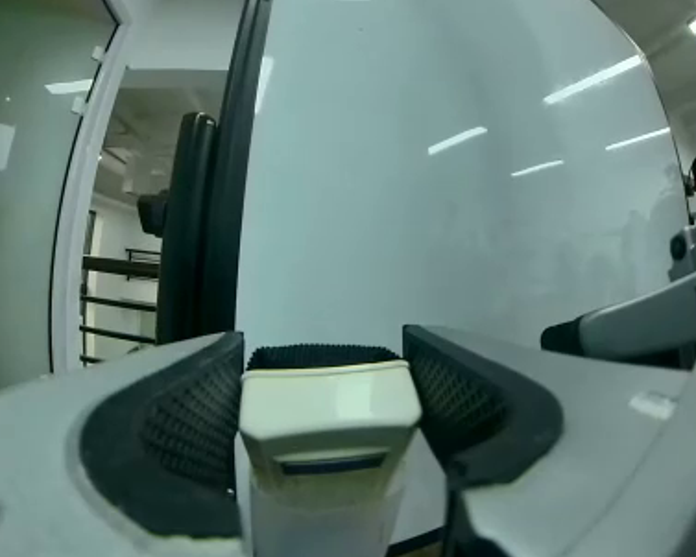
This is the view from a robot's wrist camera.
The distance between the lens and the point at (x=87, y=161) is 93 centimetres.
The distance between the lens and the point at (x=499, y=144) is 21 centimetres.
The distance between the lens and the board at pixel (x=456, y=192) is 19 centimetres.
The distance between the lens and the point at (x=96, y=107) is 88 centimetres.
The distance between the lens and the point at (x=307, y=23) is 14 centimetres.
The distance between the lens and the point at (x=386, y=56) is 16 centimetres.
